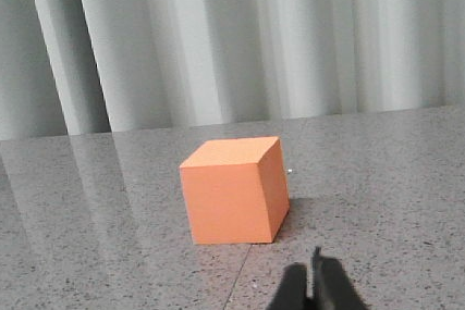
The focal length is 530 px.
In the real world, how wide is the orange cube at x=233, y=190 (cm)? 8.2 cm
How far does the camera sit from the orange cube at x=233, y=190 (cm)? 37.6 cm
